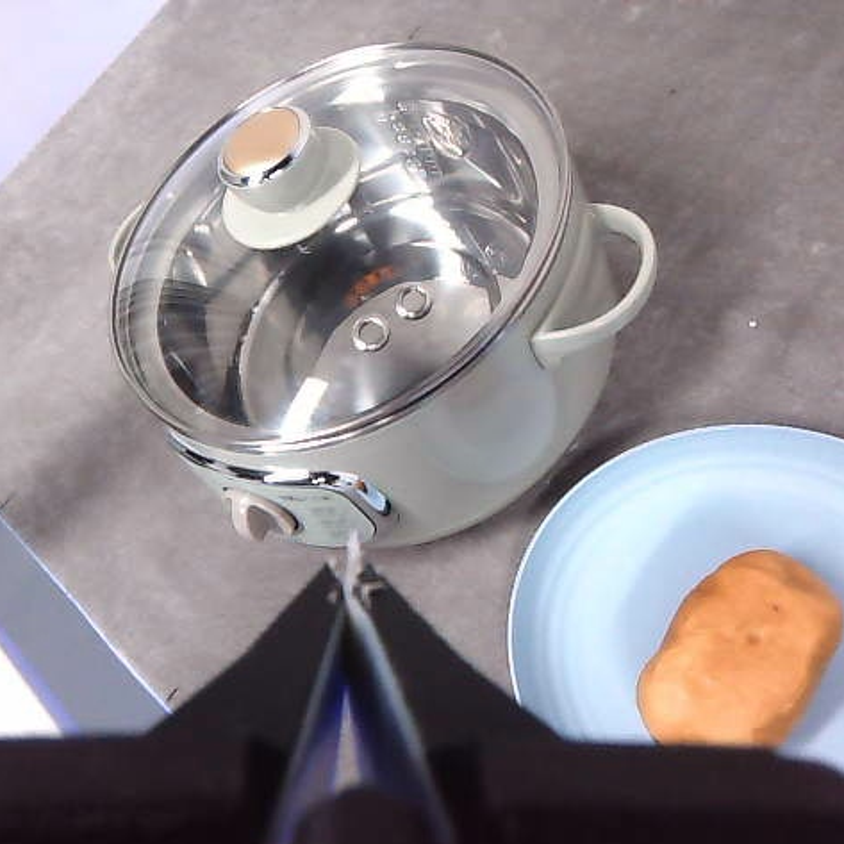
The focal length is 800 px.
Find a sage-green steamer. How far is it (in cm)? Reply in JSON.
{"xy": [514, 430], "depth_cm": 36.4}
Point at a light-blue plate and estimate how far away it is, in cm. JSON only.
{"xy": [621, 537], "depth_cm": 38.9}
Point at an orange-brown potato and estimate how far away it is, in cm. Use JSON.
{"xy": [744, 648], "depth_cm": 30.6}
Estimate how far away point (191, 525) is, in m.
0.507
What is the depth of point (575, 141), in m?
0.533
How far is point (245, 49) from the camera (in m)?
0.745
